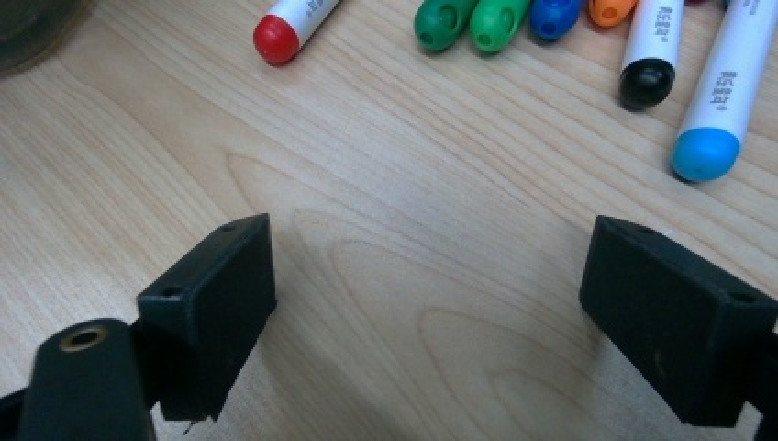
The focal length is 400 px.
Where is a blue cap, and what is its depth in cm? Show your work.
Position in the image: (705, 151)
Edges: (705, 127), (705, 180)
Size in pixels = 180 - 127 = 53 px
Physical size ≈ 1.5 cm
Distance = focal length * physical size / size in pixels = 400 * 1.5 / 53 = 11.3 cm
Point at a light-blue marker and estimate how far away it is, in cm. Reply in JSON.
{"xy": [714, 127], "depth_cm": 10.8}
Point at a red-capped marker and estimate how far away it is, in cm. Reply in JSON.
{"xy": [287, 26], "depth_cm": 13.3}
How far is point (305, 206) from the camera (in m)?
0.12
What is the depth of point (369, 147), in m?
0.12
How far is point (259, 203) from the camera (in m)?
0.12
